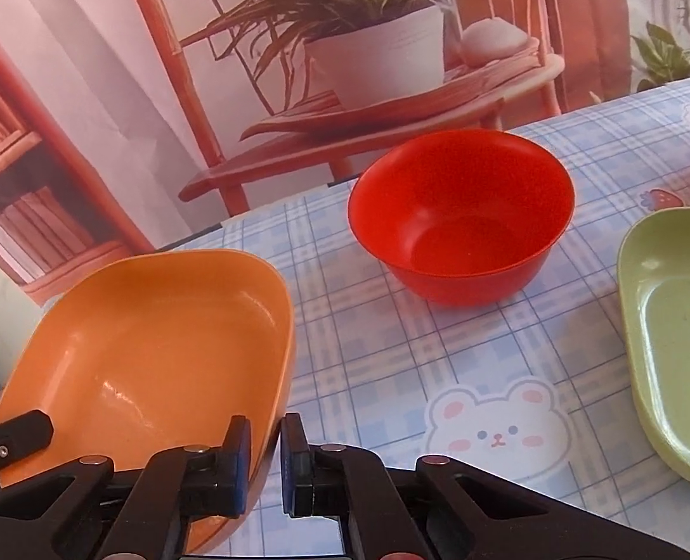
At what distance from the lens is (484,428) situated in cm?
19.7

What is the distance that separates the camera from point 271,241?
1.079 feet

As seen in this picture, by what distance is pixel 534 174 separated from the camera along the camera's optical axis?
23.8 cm

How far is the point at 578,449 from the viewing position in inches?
6.96

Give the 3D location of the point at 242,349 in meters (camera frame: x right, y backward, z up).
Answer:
(-0.040, -0.182, -0.027)

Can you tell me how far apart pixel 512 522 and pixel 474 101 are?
19.15 inches

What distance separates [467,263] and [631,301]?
0.321 feet

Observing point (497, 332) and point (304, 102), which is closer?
point (497, 332)

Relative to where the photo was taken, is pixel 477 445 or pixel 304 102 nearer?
pixel 477 445

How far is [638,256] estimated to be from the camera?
0.203 m

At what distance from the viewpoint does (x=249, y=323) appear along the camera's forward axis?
0.187 meters

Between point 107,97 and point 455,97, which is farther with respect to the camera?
point 455,97

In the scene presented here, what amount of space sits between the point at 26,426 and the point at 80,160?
0.347 meters

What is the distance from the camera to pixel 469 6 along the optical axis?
0.408 metres

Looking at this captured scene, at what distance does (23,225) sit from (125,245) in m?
0.127

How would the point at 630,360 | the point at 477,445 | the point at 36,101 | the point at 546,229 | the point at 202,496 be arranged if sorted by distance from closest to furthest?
the point at 202,496 → the point at 630,360 → the point at 477,445 → the point at 546,229 → the point at 36,101

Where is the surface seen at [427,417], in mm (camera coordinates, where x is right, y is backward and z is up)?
(39, -209, -62)

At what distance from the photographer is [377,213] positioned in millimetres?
257

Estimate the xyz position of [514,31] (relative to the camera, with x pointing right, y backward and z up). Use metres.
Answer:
(0.192, -0.437, 0.266)

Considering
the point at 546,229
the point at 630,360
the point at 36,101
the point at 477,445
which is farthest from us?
the point at 36,101

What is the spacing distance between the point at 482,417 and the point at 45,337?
20.3 centimetres

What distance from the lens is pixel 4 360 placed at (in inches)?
40.29

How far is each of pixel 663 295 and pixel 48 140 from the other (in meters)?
0.512
